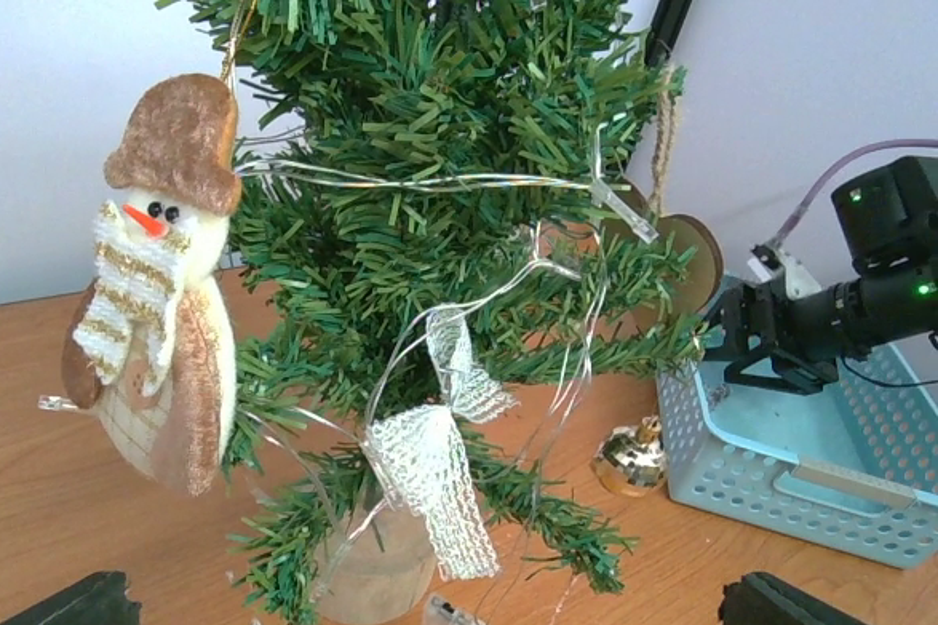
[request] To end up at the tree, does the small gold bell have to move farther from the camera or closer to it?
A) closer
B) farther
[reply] A
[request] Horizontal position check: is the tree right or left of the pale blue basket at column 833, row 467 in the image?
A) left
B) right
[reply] A
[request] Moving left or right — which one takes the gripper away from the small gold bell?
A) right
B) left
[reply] B
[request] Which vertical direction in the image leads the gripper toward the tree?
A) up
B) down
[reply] A
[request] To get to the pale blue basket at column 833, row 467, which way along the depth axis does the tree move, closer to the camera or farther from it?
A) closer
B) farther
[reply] B
